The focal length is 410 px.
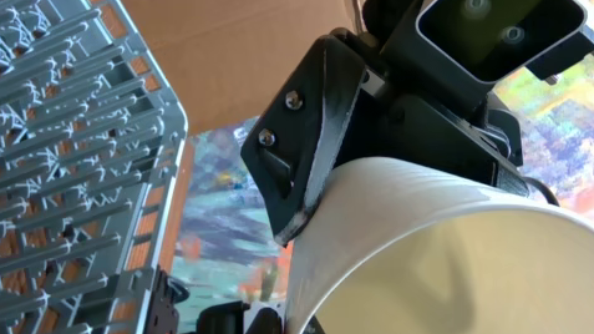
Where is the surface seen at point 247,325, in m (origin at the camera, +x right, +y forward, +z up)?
(-0.059, 0.465, -0.186)

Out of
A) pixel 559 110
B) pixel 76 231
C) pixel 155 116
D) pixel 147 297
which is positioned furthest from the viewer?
pixel 559 110

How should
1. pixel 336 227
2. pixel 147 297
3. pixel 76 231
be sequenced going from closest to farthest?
pixel 336 227 → pixel 147 297 → pixel 76 231

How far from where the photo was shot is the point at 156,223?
0.49m

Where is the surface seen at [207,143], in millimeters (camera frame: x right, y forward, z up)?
(-214, 959, 54)

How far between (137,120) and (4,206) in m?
0.32

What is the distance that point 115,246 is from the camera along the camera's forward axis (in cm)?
45.4

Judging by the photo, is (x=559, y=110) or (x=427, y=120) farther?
(x=559, y=110)

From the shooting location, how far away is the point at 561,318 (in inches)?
4.31

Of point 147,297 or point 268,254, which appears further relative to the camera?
point 268,254

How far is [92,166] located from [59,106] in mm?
80

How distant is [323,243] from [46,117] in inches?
17.48

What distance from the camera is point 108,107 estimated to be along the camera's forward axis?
0.56m

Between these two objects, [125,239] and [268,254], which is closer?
[125,239]

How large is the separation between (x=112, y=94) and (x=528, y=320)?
0.60 meters

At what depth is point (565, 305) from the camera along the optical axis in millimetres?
108

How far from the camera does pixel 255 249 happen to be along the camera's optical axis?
115.6 cm

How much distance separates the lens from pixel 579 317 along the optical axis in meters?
0.11

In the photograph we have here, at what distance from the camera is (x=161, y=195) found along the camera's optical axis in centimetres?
55.4

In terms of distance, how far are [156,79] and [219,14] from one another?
24.9 cm

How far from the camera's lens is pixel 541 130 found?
1032 mm

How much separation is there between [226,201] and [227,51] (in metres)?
0.39

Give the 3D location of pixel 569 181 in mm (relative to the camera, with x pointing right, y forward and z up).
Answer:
(735, 1102, -39)
